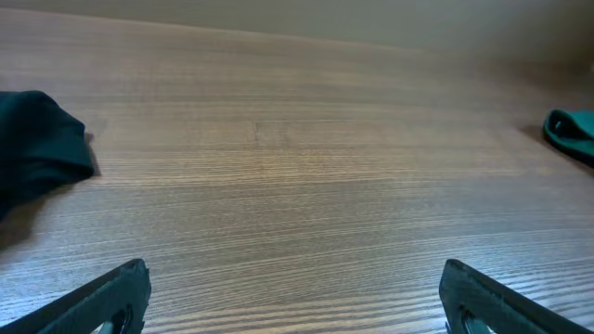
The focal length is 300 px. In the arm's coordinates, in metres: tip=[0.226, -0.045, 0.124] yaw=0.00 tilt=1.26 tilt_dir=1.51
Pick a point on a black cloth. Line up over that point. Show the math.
Black cloth: at (37, 149)
Spot straight below the gripper: below the image
Error right in the image ~ -0.199 m
Error up in the image ~ 0.141 m
Image right, in the arm's axes = (cos(yaw), sin(yaw)) = (cos(0.00), sin(0.00)) = (1.000, 0.000)
Image up, in the arm's axes = (-sin(yaw), cos(yaw)) = (0.000, 1.000)
Move = error right * image right + error up * image up = -0.199 * (1.000, 0.000) + 0.141 * (0.000, 1.000) = (-0.199, 0.141) m
Target = tip + move = (0.226, -0.045) + (-0.199, 0.141) = (0.027, 0.096) m
Length of the move = sqrt((-0.199)**2 + 0.141**2) = 0.244 m
Lined up before moving (within 0.02 m)? 0.244 >= 0.02, so no
